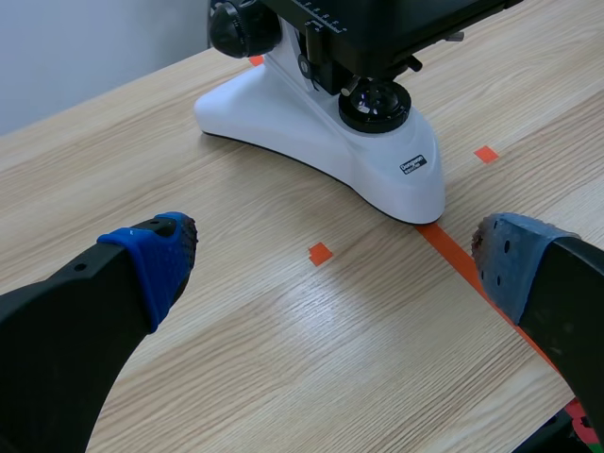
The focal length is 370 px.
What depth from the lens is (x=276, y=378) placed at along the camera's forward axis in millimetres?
291

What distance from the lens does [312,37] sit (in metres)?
0.229

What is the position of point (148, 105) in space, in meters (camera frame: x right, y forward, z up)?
(-0.209, 0.492, 0.171)

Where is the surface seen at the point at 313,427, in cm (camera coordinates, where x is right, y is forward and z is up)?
(0.6, 27.0, -14.2)

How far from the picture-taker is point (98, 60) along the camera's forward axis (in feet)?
4.015

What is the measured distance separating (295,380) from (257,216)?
0.164m

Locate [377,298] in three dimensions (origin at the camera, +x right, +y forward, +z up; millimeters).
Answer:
(62, 319, -56)

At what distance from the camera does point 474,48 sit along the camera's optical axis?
0.496 m

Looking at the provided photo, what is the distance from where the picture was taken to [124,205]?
1.312 feet

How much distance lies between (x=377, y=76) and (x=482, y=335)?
214 millimetres

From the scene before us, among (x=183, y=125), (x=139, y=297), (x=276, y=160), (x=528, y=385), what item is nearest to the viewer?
(x=139, y=297)

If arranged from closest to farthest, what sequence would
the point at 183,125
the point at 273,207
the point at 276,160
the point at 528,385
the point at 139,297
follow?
the point at 139,297
the point at 528,385
the point at 273,207
the point at 276,160
the point at 183,125

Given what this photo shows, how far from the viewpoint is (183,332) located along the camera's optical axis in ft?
1.041

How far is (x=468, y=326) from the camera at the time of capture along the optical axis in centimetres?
30.0

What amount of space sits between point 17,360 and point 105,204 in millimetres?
387

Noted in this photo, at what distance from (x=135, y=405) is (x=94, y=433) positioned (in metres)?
0.034

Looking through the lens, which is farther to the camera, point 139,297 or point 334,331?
point 334,331

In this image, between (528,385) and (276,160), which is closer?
(528,385)

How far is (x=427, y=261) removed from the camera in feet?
1.092

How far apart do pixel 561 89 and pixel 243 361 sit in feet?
1.552

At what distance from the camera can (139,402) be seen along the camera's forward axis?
28.9 cm

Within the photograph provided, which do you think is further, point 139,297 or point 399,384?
point 399,384

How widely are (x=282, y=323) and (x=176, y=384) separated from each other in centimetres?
9.7
